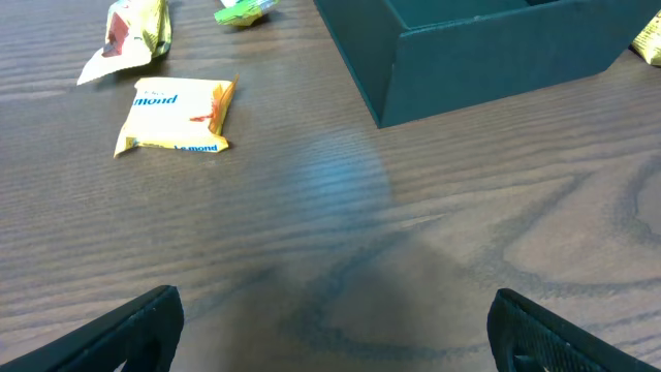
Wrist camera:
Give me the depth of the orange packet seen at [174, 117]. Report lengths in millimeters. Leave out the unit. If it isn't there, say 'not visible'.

215

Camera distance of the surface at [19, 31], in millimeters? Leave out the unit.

295

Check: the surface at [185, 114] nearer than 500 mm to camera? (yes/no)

yes

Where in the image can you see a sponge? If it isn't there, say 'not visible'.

not visible

